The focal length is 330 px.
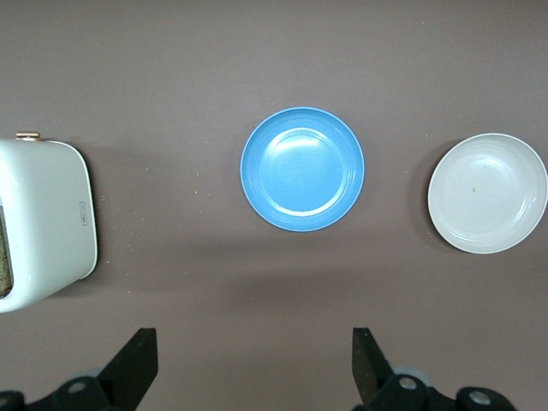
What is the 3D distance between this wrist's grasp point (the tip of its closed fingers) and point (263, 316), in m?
0.442

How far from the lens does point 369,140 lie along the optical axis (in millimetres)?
547

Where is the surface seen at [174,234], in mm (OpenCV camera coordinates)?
(-176, 43, 568)

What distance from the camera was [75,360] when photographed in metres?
0.598

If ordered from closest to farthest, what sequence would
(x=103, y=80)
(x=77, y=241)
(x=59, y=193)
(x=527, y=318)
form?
1. (x=59, y=193)
2. (x=77, y=241)
3. (x=103, y=80)
4. (x=527, y=318)

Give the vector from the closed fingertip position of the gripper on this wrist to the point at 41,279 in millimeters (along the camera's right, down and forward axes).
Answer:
(-297, 30, 265)

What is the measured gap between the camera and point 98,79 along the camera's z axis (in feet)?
1.752

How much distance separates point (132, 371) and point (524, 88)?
2.187ft

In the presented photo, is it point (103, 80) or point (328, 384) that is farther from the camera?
point (328, 384)

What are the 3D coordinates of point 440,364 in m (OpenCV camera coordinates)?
(0.299, 0.283, 0.600)

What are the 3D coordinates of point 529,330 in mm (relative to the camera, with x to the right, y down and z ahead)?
(454, 217, 591)

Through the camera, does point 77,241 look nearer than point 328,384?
Yes

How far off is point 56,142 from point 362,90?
0.501 m

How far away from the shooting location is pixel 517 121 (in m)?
0.540

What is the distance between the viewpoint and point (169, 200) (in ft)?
1.839

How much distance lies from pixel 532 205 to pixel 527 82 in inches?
7.85

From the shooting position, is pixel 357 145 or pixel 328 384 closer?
pixel 357 145

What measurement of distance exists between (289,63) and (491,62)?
32.5 cm

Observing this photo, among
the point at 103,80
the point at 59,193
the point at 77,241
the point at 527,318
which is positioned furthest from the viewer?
the point at 527,318

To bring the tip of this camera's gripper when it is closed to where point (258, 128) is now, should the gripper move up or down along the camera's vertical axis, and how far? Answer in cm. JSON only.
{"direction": "up", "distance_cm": 19.0}

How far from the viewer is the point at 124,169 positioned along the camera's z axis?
21.78 inches

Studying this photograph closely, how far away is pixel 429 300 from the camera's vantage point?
1.914ft

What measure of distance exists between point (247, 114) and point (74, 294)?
17.19 inches

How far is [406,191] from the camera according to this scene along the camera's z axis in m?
0.557

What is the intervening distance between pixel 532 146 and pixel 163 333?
0.709m

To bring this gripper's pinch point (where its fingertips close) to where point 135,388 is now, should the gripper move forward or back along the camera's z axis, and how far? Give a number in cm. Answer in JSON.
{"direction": "back", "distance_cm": 3.7}

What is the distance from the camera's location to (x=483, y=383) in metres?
0.605
